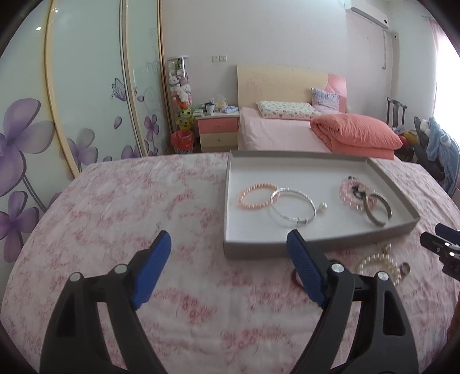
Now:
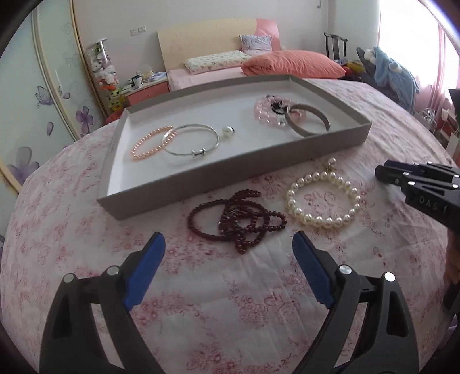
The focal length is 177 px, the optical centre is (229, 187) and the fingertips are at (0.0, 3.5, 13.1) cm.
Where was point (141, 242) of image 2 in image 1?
[250, 283]
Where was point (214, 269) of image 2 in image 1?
[306, 312]
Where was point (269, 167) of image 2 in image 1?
[349, 246]
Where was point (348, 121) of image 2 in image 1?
[404, 213]
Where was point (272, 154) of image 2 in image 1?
[357, 239]
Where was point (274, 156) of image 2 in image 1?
[355, 240]
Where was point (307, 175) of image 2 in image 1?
[372, 255]
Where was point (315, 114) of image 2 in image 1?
[383, 203]
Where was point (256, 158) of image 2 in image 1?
[346, 240]
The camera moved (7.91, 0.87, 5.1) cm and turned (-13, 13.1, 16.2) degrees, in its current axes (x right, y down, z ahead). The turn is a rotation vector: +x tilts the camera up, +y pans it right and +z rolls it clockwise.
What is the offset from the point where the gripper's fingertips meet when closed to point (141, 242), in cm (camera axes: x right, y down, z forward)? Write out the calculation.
In image 1: (250, 283)
Lens distortion: too large to triangulate
Depth ~ 13.3 cm
Right of the camera ~ -7.5 cm
Down from the camera ~ 4.7 cm
Offset = (right, down, depth) - fingertips = (-7.5, 4.7, 13.3) - (0.0, 3.5, 13.1) = (-7.5, 1.2, 0.2) cm
Between the fingers? no
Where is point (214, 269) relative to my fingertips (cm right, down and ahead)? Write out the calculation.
In image 1: (306, 312)
Lens distortion: too large to triangulate
Depth ~ 11.7 cm
Right of the camera ~ -1.1 cm
Down from the camera ~ 5.9 cm
Offset = (right, down, depth) - fingertips = (-1.1, 5.9, 11.7) - (0.0, 3.5, 13.1) = (-1.1, 2.4, -1.4) cm
Between the fingers? no
